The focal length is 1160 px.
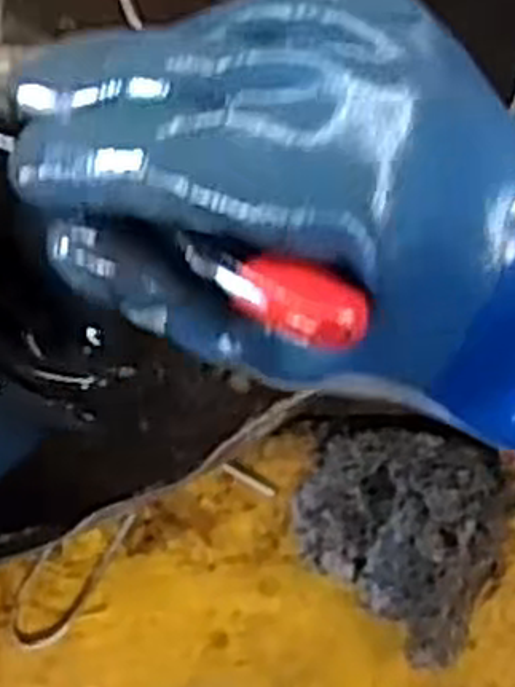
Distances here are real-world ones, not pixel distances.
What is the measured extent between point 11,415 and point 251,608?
473 millimetres

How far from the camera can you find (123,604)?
0.85 m

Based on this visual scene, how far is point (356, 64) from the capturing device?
10.33 inches

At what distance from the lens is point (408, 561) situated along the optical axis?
0.77m

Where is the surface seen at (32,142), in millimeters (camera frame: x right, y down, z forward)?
(-58, -52, 302)

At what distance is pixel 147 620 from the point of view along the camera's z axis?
2.789 feet

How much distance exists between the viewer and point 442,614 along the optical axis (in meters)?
0.78

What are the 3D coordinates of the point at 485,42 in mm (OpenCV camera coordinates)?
(97, -129, 479)

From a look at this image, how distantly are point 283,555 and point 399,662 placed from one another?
0.367 ft

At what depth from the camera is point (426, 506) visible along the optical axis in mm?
795

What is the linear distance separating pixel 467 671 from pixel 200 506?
8.82 inches

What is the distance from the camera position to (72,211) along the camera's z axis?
28.7cm

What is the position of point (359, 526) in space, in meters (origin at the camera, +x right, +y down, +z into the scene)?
(0.071, 0.125, 0.813)

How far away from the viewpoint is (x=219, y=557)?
2.797ft

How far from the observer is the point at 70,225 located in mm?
286
